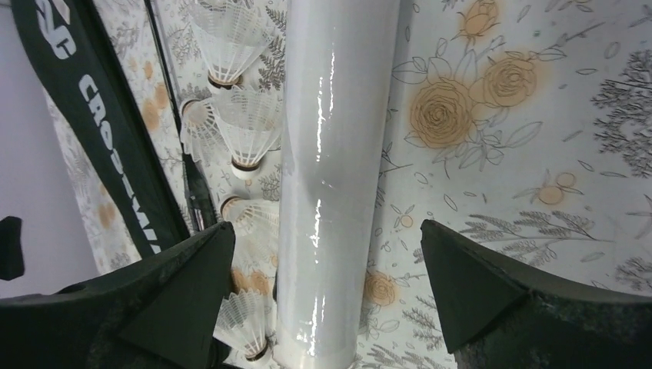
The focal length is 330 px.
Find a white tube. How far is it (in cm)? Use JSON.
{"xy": [340, 30], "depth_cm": 17.4}
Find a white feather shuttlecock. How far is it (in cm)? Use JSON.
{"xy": [247, 107], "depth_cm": 27.4}
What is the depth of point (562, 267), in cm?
18.6
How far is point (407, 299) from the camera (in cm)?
25.0
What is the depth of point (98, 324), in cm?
6.3
